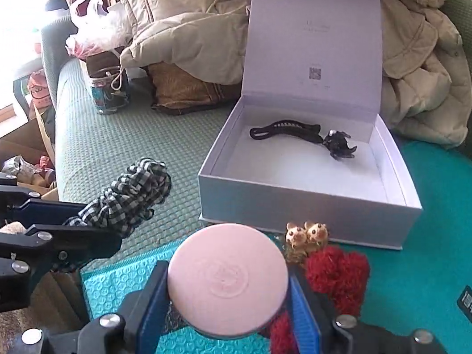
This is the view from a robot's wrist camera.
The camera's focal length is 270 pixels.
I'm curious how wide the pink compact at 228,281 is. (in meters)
Around 0.049m
